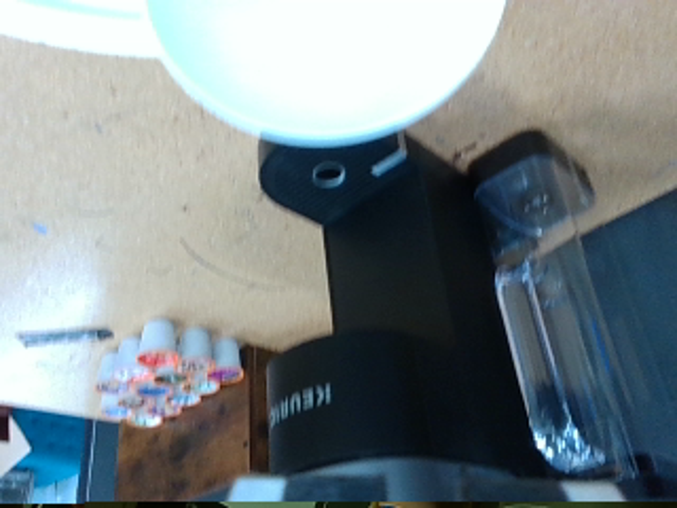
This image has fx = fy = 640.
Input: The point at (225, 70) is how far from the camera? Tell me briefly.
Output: Looks like 14.7 centimeters.
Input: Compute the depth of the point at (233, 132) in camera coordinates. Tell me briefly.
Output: Close to 53.1 centimeters.
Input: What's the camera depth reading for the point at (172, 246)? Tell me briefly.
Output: The point at (172, 246) sits about 66.5 centimeters away.
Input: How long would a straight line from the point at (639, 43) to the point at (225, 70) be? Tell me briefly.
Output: They're about 44.5 centimeters apart.
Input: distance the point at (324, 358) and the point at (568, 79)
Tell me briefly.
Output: That's roughly 30.3 centimeters.
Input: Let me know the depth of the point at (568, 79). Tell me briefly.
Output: About 52.1 centimeters from the camera.
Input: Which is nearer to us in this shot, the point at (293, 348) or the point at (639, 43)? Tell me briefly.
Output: That's the point at (293, 348).
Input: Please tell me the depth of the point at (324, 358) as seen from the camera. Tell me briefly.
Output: That's 40.5 centimeters.
